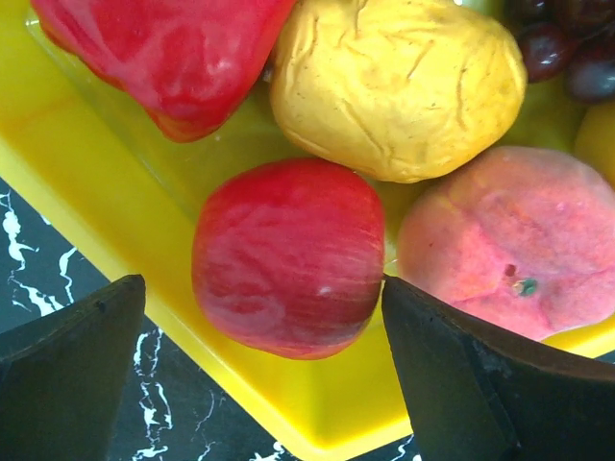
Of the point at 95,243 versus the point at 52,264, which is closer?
the point at 95,243

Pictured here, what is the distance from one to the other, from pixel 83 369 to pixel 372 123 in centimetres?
10.7

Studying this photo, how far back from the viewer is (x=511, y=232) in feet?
0.467

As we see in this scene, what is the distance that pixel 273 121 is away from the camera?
183mm

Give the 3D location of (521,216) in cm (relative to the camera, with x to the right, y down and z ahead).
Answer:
(6.9, -0.4, 14.0)

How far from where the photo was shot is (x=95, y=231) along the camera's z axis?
138mm

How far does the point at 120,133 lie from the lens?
0.179 m

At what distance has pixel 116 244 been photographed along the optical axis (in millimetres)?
142

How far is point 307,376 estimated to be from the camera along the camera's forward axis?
0.220m

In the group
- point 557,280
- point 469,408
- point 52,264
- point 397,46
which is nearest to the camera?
point 469,408

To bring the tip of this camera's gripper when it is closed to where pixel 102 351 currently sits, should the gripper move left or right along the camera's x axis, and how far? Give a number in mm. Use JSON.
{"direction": "left", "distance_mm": 38}

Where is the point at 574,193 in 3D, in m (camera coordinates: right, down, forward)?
(0.083, -0.012, 0.137)

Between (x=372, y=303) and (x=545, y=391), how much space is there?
0.235ft

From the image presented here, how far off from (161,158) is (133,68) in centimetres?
8.4

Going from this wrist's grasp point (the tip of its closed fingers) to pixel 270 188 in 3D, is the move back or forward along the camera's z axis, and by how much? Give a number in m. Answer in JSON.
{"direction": "back", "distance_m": 0.018}

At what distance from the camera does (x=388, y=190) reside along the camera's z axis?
0.197 meters

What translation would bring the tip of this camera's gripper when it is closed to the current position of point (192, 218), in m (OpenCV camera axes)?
(-0.040, -0.025, 0.052)

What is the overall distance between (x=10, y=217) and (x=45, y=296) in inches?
1.92

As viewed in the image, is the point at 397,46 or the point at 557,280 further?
the point at 557,280

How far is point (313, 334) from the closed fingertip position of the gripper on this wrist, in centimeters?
3.1

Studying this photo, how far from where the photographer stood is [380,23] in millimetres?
123

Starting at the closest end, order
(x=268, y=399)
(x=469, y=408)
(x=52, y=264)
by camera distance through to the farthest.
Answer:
1. (x=469, y=408)
2. (x=268, y=399)
3. (x=52, y=264)

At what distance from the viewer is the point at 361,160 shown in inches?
5.61

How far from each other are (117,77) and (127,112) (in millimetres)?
73

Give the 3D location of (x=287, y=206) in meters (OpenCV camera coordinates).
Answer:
(-0.006, -0.007, 0.127)

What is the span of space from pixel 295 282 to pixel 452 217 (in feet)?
0.207

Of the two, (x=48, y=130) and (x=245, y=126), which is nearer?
(x=48, y=130)
